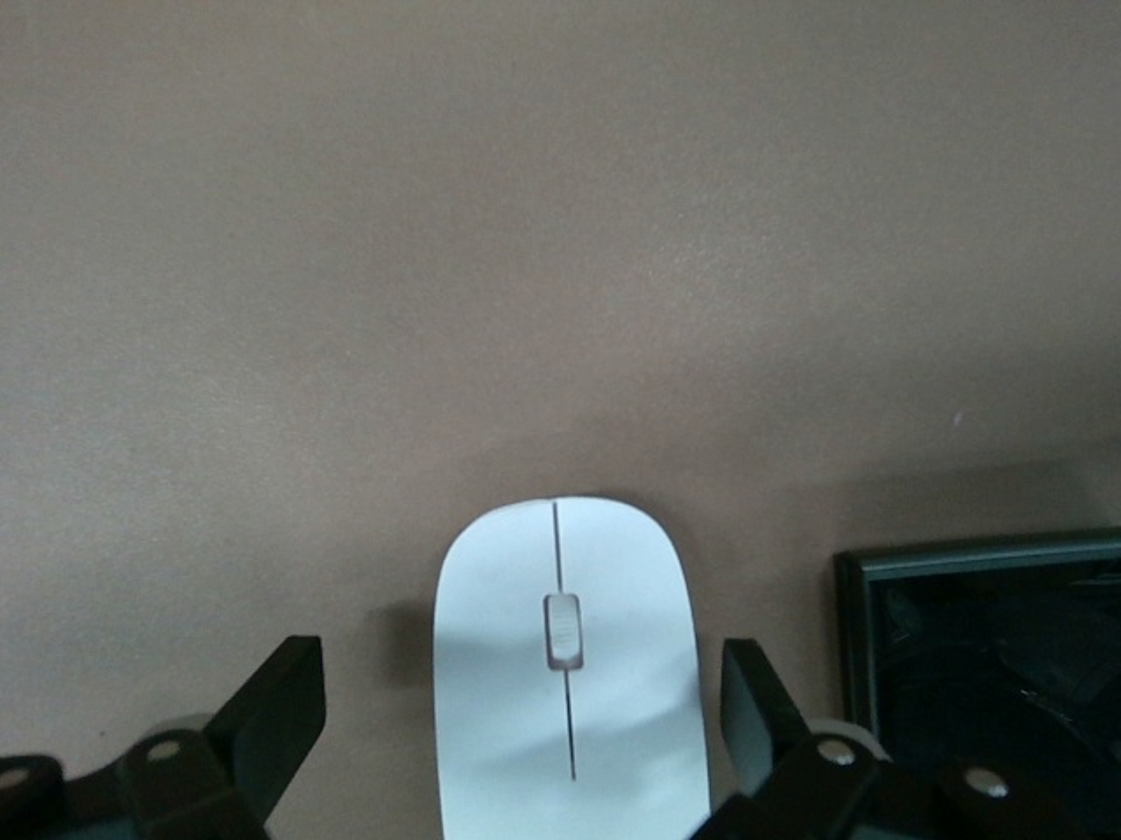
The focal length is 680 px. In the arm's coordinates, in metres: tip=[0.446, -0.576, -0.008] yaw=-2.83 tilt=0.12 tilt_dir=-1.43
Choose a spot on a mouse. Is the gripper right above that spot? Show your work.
Mouse: at (566, 674)
Spot straight below the gripper: (523, 684)
Gap right in the image ≈ 0.010 m
Gap up in the image ≈ 0.011 m
Image right, in the arm's axes = (cos(yaw), sin(yaw)) = (cos(-2.83), sin(-2.83)) = (-0.952, -0.307)
Image up, in the arm's axes = (-sin(yaw), cos(yaw)) = (0.307, -0.952)
Move = gap right × image right + gap up × image up = 0.010 × (-0.952, -0.307) + 0.011 × (0.307, -0.952) = (-0.006, -0.014) m
Target = tip + move = (0.446, -0.576) + (-0.006, -0.014) = (0.440, -0.590) m
Length of the move = √((-0.006)² + (-0.014)²) = 0.015 m
Lined up (within 0.02 m)? 0.015 < 0.02, so yes
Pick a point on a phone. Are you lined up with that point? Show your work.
Phone: at (992, 657)
Spot straight below the gripper: (523, 684)
Gap right in the image ≈ 0.106 m
Gap up in the image ≈ 0.008 m
Image right, in the arm's axes = (cos(yaw), sin(yaw)) = (cos(-2.83), sin(-2.83)) = (-0.952, -0.307)
Image up, in the arm's axes = (-sin(yaw), cos(yaw)) = (0.307, -0.952)
Move = gap right × image right + gap up × image up = 0.106 × (-0.952, -0.307) + 0.008 × (0.307, -0.952) = (-0.098, -0.040) m
Target = tip + move = (0.446, -0.576) + (-0.098, -0.040) = (0.348, -0.616) m
Length of the move = √((-0.098)² + (-0.040)²) = 0.106 m
Lined up (within 0.02 m)? 0.106 ≥ 0.02, so no
